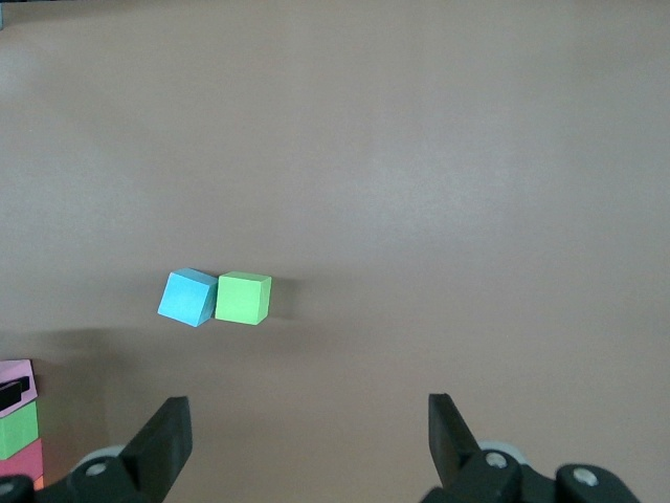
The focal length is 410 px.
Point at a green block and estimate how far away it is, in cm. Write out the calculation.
Location: (243, 296)
Edge pixels: (218, 294), (268, 300)
Apparent size = sqrt((268 - 218)**2 + (300 - 294)**2) = 50 px
Real size ~ 6.9 cm
Distance from the camera = focal length * real size / apparent size = 410 * 6.9 / 50 = 56.6 cm
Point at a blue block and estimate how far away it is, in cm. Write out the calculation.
Location: (190, 296)
Edge pixels: (165, 288), (214, 305)
Apparent size = sqrt((214 - 165)**2 + (305 - 288)**2) = 52 px
Real size ~ 6.9 cm
Distance from the camera = focal length * real size / apparent size = 410 * 6.9 / 52 = 54.4 cm
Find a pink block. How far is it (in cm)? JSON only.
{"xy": [13, 369], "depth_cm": 60.6}
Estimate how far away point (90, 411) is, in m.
0.631
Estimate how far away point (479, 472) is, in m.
0.100
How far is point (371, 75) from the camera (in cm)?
58.1
